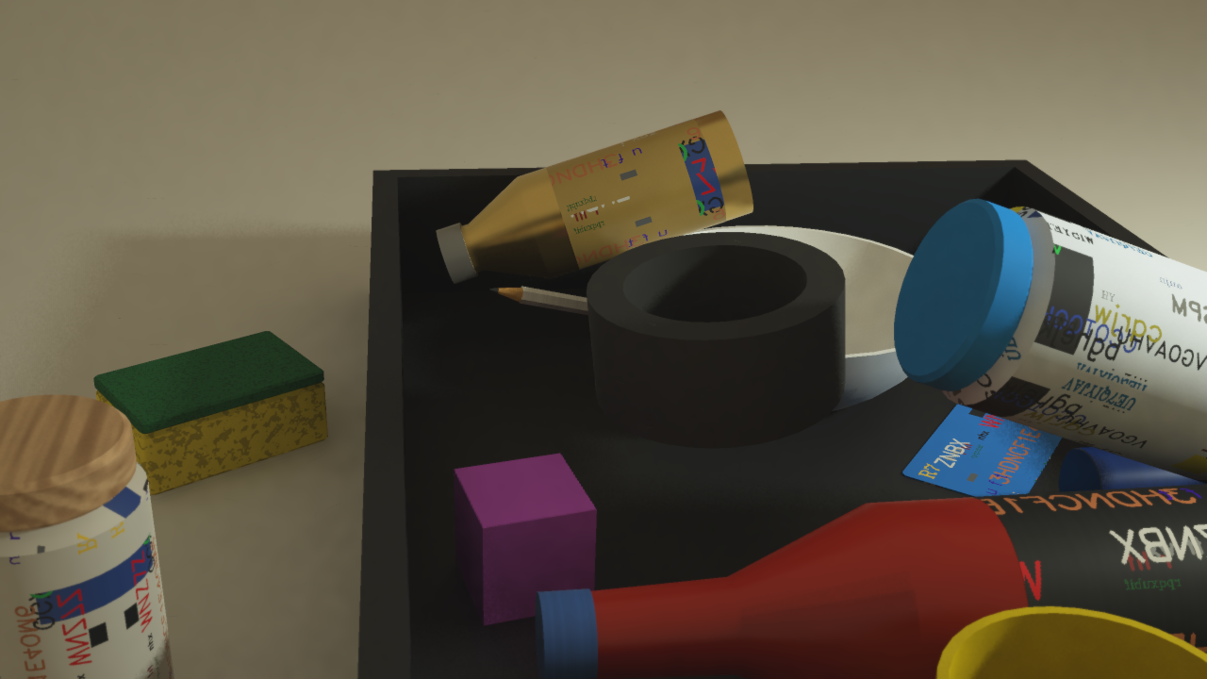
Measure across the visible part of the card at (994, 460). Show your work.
Physical span ~ 5.3 cm
Opposite edges: (929, 439), (1039, 475)
Apparent span = sqrt((1039 - 929)**2 + (475 - 439)**2) = 116 px
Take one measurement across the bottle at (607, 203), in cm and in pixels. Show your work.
Physical span ~ 16.3 cm
Opposite edges: (443, 257), (742, 159)
Apparent span = sqrt((742 - 443)**2 + (257 - 159)**2) = 315 px
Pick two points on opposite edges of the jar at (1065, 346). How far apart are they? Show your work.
Physical span ~ 7.2 cm
Opposite edges: (1039, 429), (1102, 234)
Apparent span = sqrt((1102 - 1039)**2 + (429 - 234)**2) = 205 px
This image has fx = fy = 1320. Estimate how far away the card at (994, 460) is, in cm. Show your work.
Depth = focal length * physical span / apparent span = 1320 * 5.3 / 116 = 60.3 cm
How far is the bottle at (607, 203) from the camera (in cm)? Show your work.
Depth = focal length * physical span / apparent span = 1320 * 16.3 / 315 = 68.3 cm
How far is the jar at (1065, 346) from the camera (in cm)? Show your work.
Depth = focal length * physical span / apparent span = 1320 * 7.2 / 205 = 46.4 cm
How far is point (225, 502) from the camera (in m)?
0.576
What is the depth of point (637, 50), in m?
1.409
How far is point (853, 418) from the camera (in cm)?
65.8
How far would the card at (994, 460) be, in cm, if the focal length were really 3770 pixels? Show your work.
Depth = focal length * physical span / apparent span = 3770 * 5.3 / 116 = 172.2 cm
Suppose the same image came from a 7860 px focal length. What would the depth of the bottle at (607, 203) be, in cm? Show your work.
Depth = focal length * physical span / apparent span = 7860 * 16.3 / 315 = 406.7 cm
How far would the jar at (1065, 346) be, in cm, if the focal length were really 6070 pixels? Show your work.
Depth = focal length * physical span / apparent span = 6070 * 7.2 / 205 = 213.2 cm
